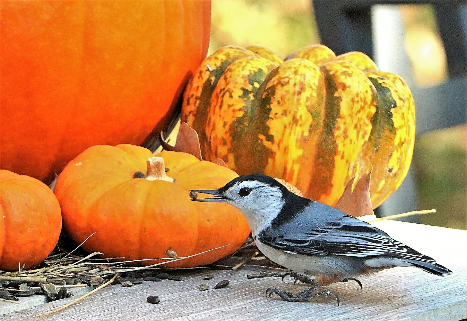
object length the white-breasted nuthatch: 4.9 inches
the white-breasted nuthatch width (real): 1.9 inches
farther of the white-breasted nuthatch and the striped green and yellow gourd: the striped green and yellow gourd
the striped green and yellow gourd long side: 5.7 inches
